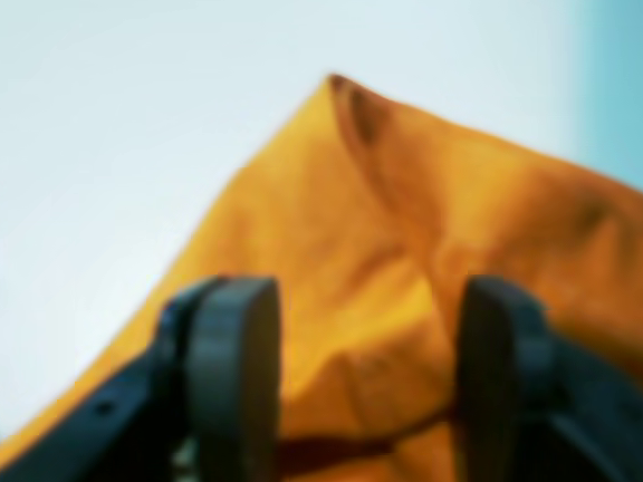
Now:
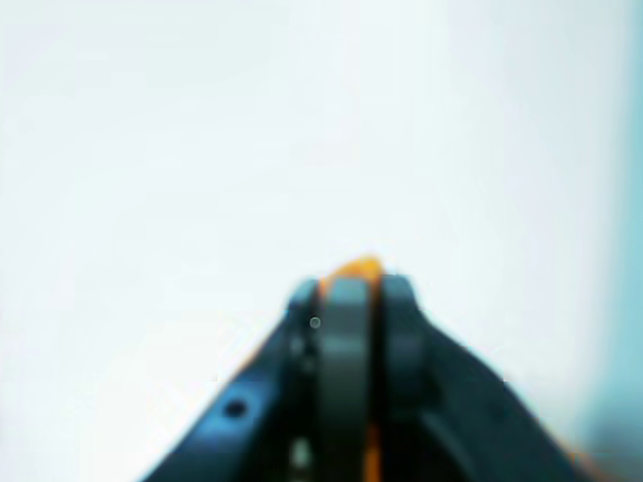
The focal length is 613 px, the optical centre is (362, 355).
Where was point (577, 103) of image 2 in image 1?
out of view
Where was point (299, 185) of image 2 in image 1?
out of view
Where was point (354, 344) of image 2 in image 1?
moved
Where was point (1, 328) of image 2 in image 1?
out of view
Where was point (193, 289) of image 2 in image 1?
[105, 56]
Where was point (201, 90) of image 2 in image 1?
out of view
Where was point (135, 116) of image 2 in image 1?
out of view
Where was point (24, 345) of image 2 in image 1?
out of view
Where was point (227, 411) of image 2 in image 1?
on the gripper
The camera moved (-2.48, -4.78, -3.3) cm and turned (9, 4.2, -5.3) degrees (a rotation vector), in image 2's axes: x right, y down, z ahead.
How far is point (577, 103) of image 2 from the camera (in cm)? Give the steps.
Match in image 1: out of view, so can't triangulate
Depth: about 21.9 cm
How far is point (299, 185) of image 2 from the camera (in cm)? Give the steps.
Match in image 1: out of view, so can't triangulate
Depth: about 24.1 cm
